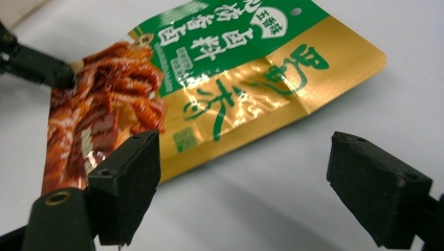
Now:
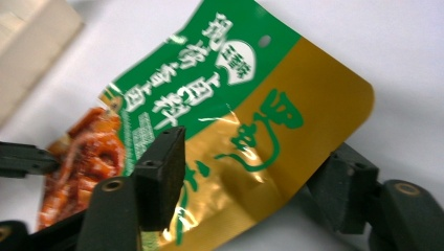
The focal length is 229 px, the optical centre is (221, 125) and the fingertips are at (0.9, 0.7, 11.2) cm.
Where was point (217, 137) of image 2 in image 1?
[252, 71]
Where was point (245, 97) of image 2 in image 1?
[277, 47]
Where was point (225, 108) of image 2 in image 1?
[259, 53]
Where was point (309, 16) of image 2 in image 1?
out of view
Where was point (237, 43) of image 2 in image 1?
[271, 9]
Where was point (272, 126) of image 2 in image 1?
[301, 67]
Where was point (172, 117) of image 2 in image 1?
[210, 54]
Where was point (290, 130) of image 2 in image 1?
[317, 71]
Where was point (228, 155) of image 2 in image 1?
[261, 83]
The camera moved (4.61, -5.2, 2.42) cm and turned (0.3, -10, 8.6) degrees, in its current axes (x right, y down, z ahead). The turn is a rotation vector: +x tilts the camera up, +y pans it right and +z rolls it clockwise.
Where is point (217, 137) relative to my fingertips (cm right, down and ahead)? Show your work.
Same point in image 1: (252, 71)
Lens distortion: small
Corrected for the turn = (252, 71) rotated by (-0.3, 10, -8.6) degrees = (285, 63)
Parallax in y = 63 - 137 = -74 px
Pixels from centre = 63 - 125 = -62 px
Depth = (focal length · move down - pixels from centre · move ahead) / parallax = (229 · (-5.2) - (-62) · 2.42) / (-74) = (-1190.8 - (-150.04)) / (-74) = -1040.76 / (-74) = 14.1 cm
Right of the camera = (x - centre x) · depth / focal length = (217 - 221) · 14.1 / 229 = -0.2 cm
Down from the camera = (y - centre y) · depth / focal length = (137 - 125) · 14.1 / 229 = 0.7 cm
Offset = (right, down, depth) - fingertips = (-0.2, 0.7, 14.1) - (0.9, 0.7, 11.2) = (-1.1, 0.0, 2.9) cm
Is that point where the fingertips would close? no
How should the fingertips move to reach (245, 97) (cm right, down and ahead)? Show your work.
Same point in image 1: (277, 47)
Lens distortion: small
Corrected for the turn = (277, 47) rotated by (-0.3, 10, -8.6) degrees = (308, 33)
Parallax in y = 33 - 97 = -64 px
Pixels from centre = 33 - 125 = -92 px
Depth = (focal length · move down - pixels from centre · move ahead) / parallax = (229 · (-5.2) - (-92) · 2.42) / (-64) = (-1190.8 - (-222.64)) / (-64) = -968.16 / (-64) = 15.1 cm
Right of the camera = (x - centre x) · depth / focal length = (245 - 221) · 15.1 / 229 = 1.6 cm
Down from the camera = (y - centre y) · depth / focal length = (97 - 125) · 15.1 / 229 = -1.8 cm
Offset = (right, down, depth) - fingertips = (1.6, -1.8, 15.1) - (0.9, 0.7, 11.2) = (0.7, -2.5, 3.9) cm
Is that point where the fingertips would close? no
